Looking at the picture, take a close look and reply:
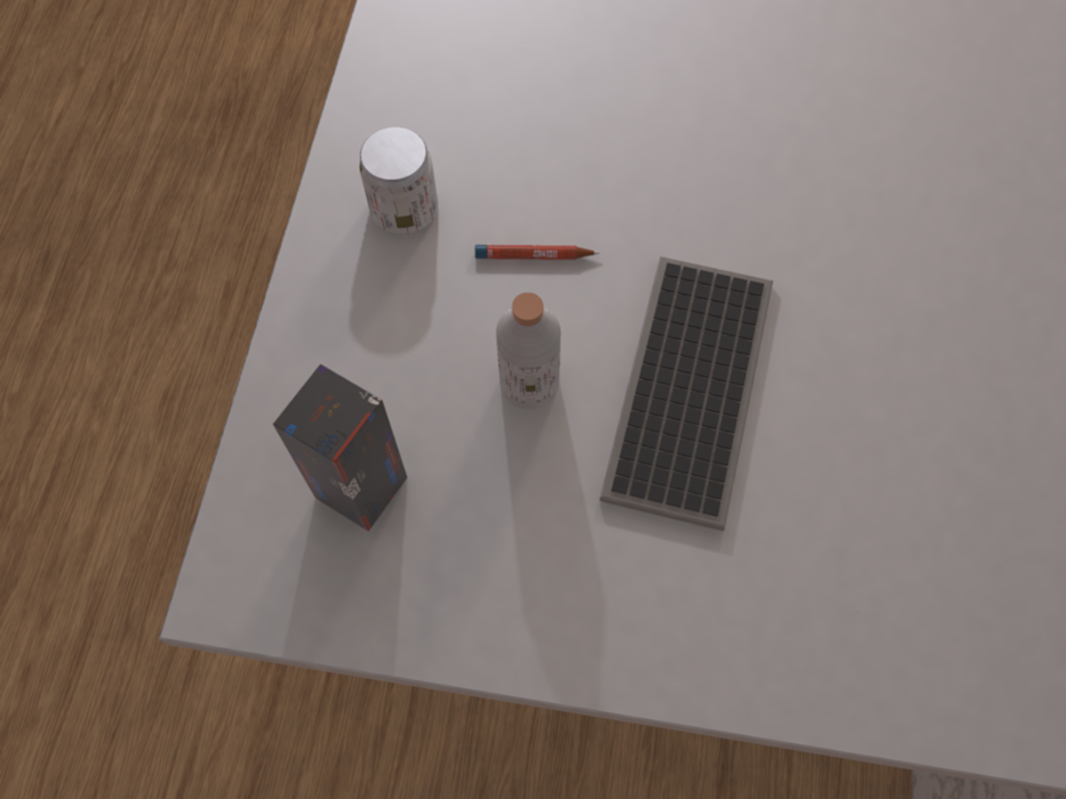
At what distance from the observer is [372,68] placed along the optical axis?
1352 mm

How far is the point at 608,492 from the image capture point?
109.7 cm

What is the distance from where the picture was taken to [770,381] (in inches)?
45.82

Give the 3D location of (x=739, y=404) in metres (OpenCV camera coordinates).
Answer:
(0.219, 0.005, 1.134)

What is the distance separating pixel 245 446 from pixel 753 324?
0.566 meters

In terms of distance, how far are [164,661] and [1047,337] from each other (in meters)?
1.501

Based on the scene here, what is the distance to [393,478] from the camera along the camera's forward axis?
1078 millimetres

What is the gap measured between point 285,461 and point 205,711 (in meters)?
0.910

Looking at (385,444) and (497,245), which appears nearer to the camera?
(385,444)

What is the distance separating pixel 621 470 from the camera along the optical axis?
3.620ft

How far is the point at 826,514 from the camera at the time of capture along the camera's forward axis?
110.0 cm

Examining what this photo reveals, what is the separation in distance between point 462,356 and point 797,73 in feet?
1.876

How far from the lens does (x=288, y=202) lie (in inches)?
90.03

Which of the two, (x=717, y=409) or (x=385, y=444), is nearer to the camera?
(x=385, y=444)

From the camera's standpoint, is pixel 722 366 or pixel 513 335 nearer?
pixel 513 335

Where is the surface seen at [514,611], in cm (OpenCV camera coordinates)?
(-1.8, 21.0, 106.0)

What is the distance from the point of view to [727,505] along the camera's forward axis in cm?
109.0

